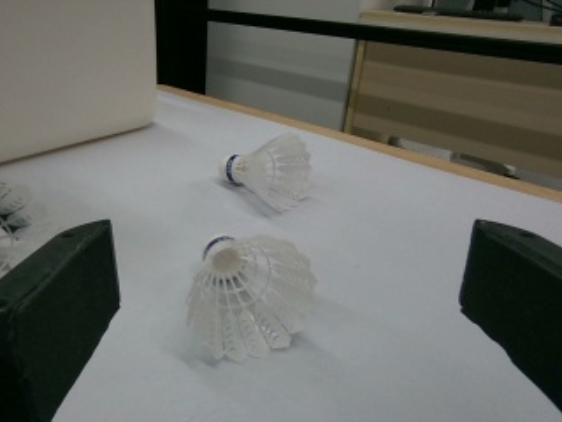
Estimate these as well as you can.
The spot at pixel <125, 143> sits forty-two centimetres from the camera.
The camera is separated from the spot at pixel <244, 53> by one hundred sixty-nine centimetres.
In this image, the depth of the spot at pixel <201, 391> is roughly seventeen centimetres.
The distance of the spot at pixel <343, 48> from the spot at pixel <18, 203> is about one hundred forty-two centimetres.
The distance between the lens and the spot at pixel <346, 20> is one hundred thirty-eight centimetres.
The camera is separated from the spot at pixel <343, 48> by one hundred forty-four centimetres.
Along the camera's viewing axis, the spot at pixel <346, 106> is one hundred fifty-three centimetres out.
